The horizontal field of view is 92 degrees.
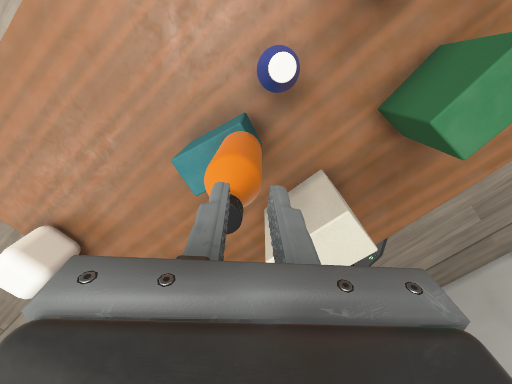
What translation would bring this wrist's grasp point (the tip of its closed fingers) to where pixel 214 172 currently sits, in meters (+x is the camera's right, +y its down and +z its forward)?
(-0.040, -0.024, 0.099)

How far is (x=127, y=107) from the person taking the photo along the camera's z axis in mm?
521

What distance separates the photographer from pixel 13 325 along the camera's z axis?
2.004 metres

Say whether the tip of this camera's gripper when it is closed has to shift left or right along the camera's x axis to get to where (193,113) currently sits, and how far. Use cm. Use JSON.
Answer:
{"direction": "left", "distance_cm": 12.8}

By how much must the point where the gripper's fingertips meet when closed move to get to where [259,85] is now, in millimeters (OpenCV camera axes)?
(12, -219, 334)

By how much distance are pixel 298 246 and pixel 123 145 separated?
56.6cm

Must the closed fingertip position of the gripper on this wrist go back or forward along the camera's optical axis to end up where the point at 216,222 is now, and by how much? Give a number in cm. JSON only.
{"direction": "back", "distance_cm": 4.8}

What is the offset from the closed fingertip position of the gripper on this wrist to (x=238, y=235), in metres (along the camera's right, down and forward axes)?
(-0.042, 0.112, 0.488)

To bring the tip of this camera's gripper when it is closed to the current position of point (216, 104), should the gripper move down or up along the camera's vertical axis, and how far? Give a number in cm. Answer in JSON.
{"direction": "up", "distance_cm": 18.6}

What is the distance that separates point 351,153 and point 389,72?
0.559ft

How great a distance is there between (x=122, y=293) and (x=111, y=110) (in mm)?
573

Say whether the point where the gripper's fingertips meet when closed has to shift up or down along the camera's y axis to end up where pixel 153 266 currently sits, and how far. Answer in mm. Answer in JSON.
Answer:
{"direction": "down", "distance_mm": 18}

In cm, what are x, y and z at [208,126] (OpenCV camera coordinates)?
(-10.3, -14.2, 53.4)

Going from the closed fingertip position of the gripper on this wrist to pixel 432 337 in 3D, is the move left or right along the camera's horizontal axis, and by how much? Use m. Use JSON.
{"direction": "right", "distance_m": 0.046}

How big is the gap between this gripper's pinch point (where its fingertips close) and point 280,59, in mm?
209

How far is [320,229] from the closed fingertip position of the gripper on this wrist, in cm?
27.1

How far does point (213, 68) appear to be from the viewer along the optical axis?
1.597 feet

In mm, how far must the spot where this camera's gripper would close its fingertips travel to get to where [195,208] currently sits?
481

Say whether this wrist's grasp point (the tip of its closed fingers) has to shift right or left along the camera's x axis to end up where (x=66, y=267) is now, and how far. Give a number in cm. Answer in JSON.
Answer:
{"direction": "left", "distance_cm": 4.8}

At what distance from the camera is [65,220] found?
64.3 cm
